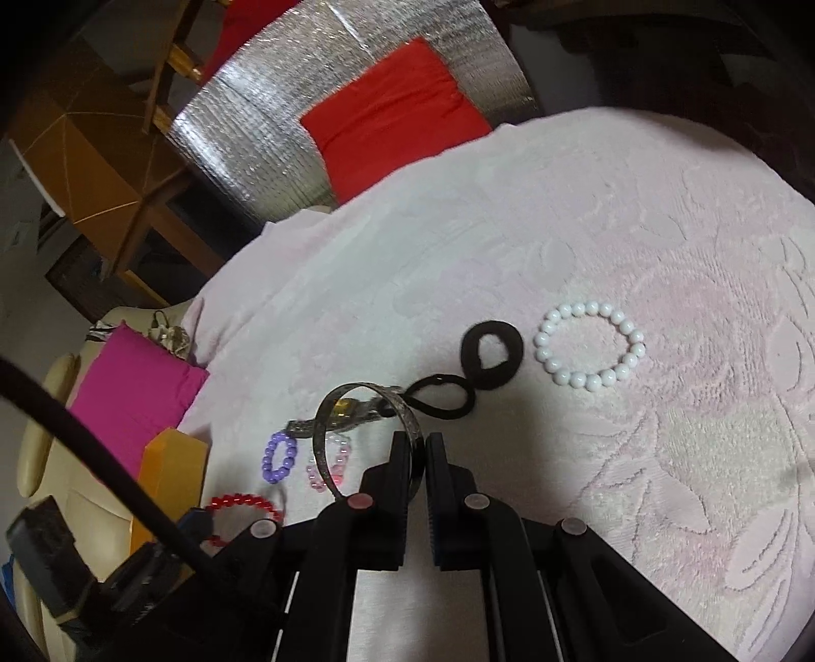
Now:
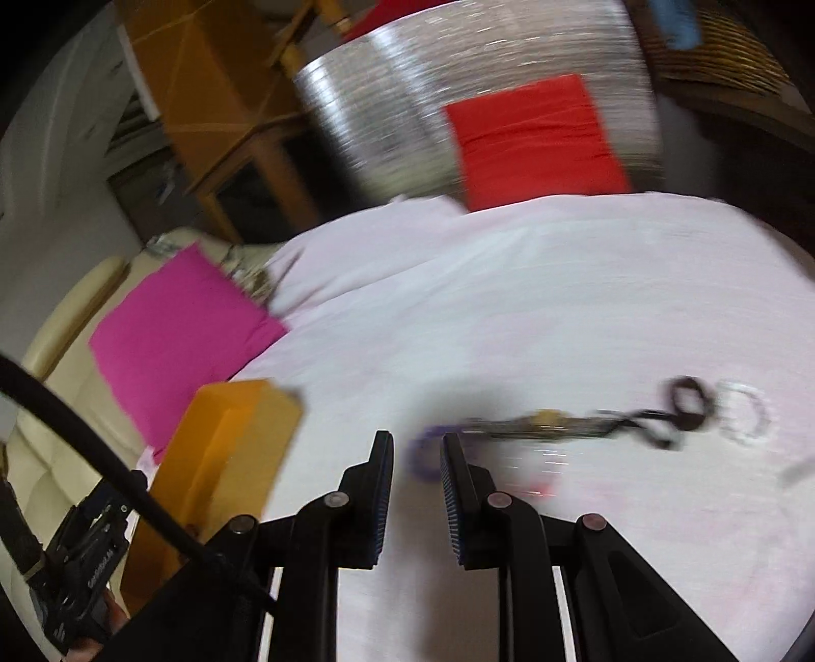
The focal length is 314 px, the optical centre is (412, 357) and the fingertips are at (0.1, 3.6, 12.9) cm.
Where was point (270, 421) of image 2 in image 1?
[181, 460]
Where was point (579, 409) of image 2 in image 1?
[363, 394]
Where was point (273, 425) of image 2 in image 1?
[184, 463]
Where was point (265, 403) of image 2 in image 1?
[173, 445]
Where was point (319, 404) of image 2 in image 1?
[217, 436]
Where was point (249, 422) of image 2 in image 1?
[163, 466]
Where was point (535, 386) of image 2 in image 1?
[343, 377]
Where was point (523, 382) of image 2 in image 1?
[333, 376]
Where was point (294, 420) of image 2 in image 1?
[204, 455]
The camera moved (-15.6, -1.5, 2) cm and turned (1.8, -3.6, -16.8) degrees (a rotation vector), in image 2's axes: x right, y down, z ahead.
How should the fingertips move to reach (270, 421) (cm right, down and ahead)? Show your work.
Same point in image 1: (181, 460)
Lens distortion: too large to triangulate
Depth ≈ 30.0 cm
Right of the camera ≈ -14.9 cm
Down from the camera ≈ 6.7 cm
Offset = (right, down, depth) - fingertips = (-14.9, 6.7, 30.0) - (0.1, 3.6, 12.9) = (-15.0, 3.1, 17.1) cm
Between the fingers? no
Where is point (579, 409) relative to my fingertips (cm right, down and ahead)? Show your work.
Same point in image 1: (363, 394)
Lens distortion: too large to triangulate
Depth ≈ 22.1 cm
Right of the camera ≈ 13.2 cm
Down from the camera ≈ 4.1 cm
Offset = (right, down, depth) - fingertips = (13.2, 4.1, 22.1) - (0.1, 3.6, 12.9) = (13.1, 0.5, 9.2) cm
Between the fingers? no
